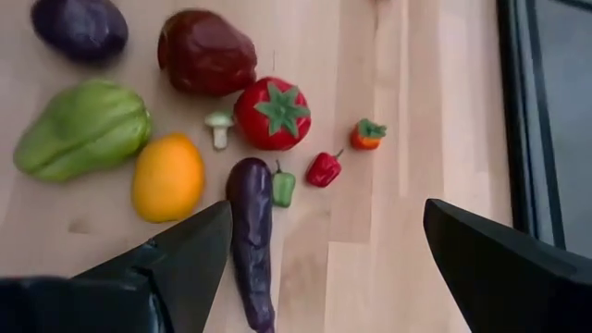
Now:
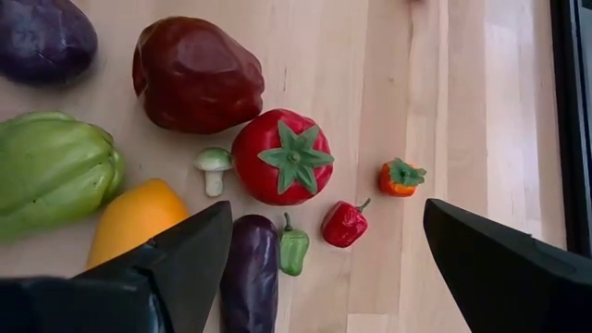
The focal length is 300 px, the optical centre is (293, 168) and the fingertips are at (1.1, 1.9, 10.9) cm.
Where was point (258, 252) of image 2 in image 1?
[256, 182]
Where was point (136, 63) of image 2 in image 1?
[161, 44]
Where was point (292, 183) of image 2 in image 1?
[280, 129]
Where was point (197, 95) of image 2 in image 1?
[208, 65]
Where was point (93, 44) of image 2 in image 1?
[126, 33]
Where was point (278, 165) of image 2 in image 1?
[268, 115]
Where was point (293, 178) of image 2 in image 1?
[280, 125]
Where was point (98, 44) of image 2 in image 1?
[129, 33]
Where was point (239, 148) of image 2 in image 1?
[239, 107]
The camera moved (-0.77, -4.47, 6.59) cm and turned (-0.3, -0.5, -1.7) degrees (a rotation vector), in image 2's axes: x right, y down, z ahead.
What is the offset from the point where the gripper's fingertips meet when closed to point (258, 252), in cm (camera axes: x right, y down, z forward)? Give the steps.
In image 1: (256, 182)
Lens distortion: small
With the camera's turn undone = (256, 182) rotated by (0.3, 0.5, 1.7) degrees = (258, 179)
Parallax in y = 179 − 252 = -73 px
Pixels from centre = 179 − 168 = 11 px
Depth = (focal length × move down − pixels from centre × move ahead) / parallax = (300 × (-4.47) − 11 × 6.59) / (-73) = (-1341 − 72.49) / (-73) = -1413.49 / (-73) = 19.4 cm
Right of the camera = (x − centre x) × depth / focal length = (258 − 293) × 19.4 / 300 = -2.3 cm
Down from the camera = (y − centre y) × depth / focal length = (252 − 168) × 19.4 / 300 = 5.4 cm
Offset = (right, down, depth) − fingertips = (-2.3, 5.4, 19.4) − (1.1, 1.9, 10.9) = (-3.4, 3.5, 8.5) cm
Would the fingertips close on that exact spot? no
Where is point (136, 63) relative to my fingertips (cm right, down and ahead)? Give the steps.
In image 1: (161, 44)
Lens distortion: small
With the camera's turn undone = (161, 44) rotated by (0.3, 0.5, 1.7) degrees = (168, 39)
Parallax in x = 168 − 136 = 32 px
Pixels from centre = 168 − 293 = -125 px
Depth = (focal length × move right − pixels from centre × move ahead) / parallax = (300 × (-0.77) − (-125) × 6.59) / 32 = (-231 − (-823.75)) / 32 = 592.75 / 32 = 18.5 cm
Right of the camera = (x − centre x) × depth / focal length = (136 − 293) × 18.5 / 300 = -9.7 cm
Down from the camera = (y − centre y) × depth / focal length = (63 − 168) × 18.5 / 300 = -6.5 cm
Offset = (right, down, depth) − fingertips = (-9.7, -6.5, 18.5) − (1.1, 1.9, 10.9) = (-10.8, -8.4, 7.6) cm
Would the fingertips close on that exact spot? no
